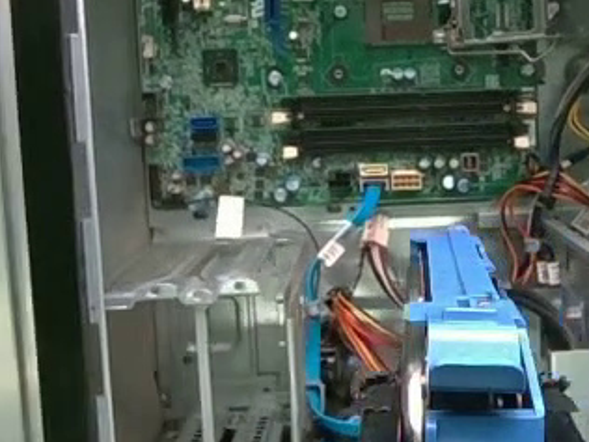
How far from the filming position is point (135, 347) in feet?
1.470

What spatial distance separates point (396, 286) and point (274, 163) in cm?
10.6

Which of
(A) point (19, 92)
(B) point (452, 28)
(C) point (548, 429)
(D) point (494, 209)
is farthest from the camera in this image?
(D) point (494, 209)

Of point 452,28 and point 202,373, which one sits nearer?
point 202,373

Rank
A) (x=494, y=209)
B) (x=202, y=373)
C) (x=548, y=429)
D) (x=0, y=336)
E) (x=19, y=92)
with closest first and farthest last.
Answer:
(x=548, y=429) → (x=19, y=92) → (x=202, y=373) → (x=494, y=209) → (x=0, y=336)

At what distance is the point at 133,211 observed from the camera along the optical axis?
450mm

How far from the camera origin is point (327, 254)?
0.419 m

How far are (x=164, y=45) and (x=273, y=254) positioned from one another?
147mm

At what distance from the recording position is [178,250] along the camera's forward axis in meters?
0.444

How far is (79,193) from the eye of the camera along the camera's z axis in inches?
12.49

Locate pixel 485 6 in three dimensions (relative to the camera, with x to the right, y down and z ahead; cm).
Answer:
(11.6, -13.1, 43.1)

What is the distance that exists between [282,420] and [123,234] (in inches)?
6.01

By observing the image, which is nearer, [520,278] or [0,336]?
[520,278]

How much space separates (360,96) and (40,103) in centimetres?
19.8

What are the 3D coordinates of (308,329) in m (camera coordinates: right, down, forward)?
(0.009, 0.058, 0.414)

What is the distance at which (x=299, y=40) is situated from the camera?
0.446 meters

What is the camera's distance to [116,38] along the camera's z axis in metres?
0.424

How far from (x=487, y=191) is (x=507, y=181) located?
0.014 metres

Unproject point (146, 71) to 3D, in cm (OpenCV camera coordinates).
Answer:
(-8.9, -9.1, 45.9)

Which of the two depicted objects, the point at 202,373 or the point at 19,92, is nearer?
the point at 19,92

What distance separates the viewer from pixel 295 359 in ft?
1.156

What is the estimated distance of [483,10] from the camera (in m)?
0.432

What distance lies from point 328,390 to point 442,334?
1.071ft
